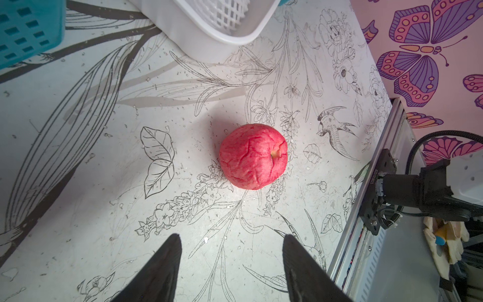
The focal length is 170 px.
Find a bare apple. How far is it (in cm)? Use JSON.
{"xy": [253, 156], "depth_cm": 15.8}
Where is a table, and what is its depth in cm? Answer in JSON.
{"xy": [105, 183], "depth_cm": 15.0}
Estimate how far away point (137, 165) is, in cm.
16.4
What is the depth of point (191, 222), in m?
0.184
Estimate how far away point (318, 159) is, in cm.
30.2
